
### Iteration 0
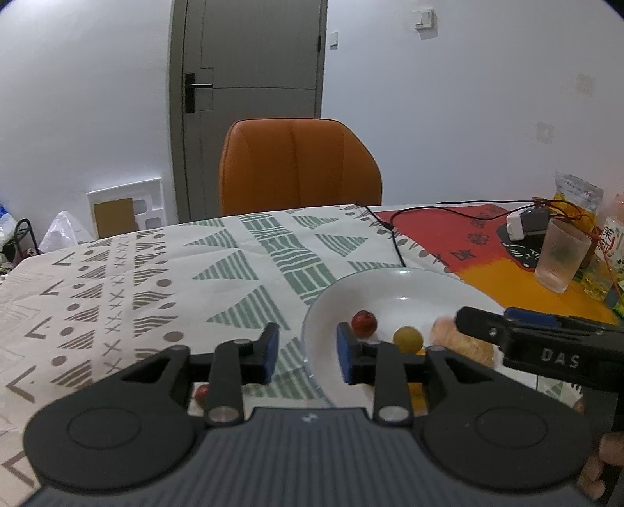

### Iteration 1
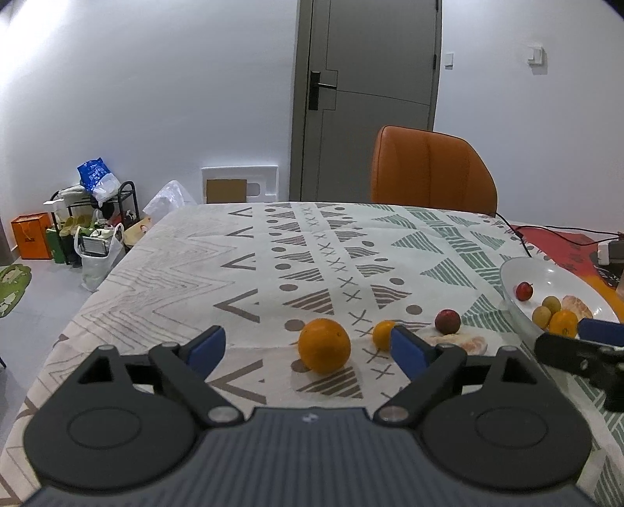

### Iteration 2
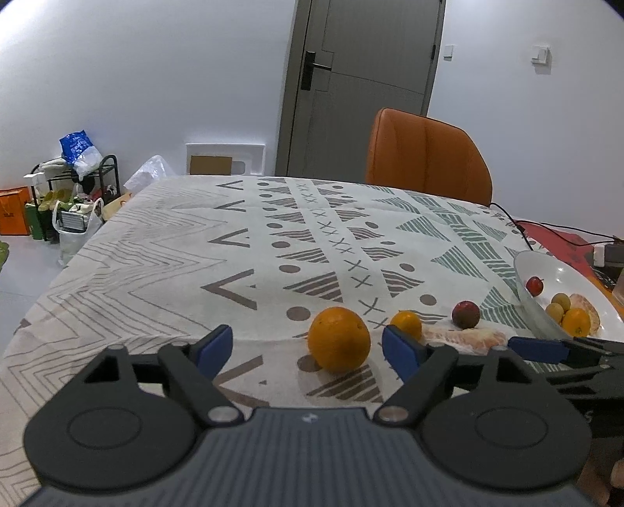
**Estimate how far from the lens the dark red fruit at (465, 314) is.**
218 mm.

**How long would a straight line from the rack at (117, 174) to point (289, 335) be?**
1750 mm.

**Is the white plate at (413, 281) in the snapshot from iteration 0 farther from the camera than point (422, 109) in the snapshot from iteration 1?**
No.

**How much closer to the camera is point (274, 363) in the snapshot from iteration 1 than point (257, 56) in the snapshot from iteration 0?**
1069 mm.

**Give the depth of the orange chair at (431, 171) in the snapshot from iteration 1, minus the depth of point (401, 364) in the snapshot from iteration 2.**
693 mm.

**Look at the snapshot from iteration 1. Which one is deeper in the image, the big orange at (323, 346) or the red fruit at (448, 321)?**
The red fruit.

